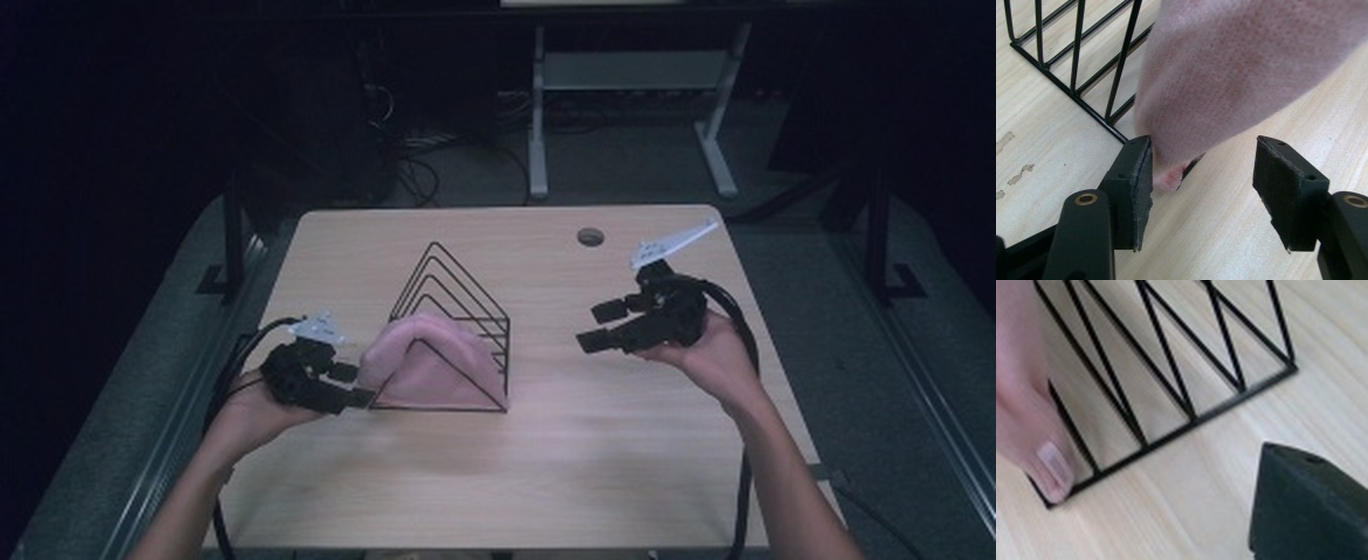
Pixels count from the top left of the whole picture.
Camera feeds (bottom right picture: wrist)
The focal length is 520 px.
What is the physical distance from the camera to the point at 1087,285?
0.372 m

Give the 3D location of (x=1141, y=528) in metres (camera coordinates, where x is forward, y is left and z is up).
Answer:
(0.268, 0.021, -0.056)

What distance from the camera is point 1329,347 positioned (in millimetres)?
320

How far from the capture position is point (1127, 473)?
286mm

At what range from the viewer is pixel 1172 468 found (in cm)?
28.6

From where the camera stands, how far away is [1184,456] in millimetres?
290

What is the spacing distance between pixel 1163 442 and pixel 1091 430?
0.044 metres

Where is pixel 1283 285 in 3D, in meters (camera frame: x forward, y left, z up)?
(0.352, -0.062, 0.085)

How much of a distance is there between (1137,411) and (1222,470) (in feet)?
0.205

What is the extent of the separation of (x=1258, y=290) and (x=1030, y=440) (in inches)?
7.39

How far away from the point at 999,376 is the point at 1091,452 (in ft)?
0.312

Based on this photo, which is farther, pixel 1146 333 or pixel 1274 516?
pixel 1146 333

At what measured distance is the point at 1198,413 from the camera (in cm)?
30.4

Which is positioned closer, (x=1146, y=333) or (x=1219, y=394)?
(x=1219, y=394)

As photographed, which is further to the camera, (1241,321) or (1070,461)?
(1241,321)

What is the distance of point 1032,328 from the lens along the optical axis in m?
0.216

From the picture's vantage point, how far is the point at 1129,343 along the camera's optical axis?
34.0cm
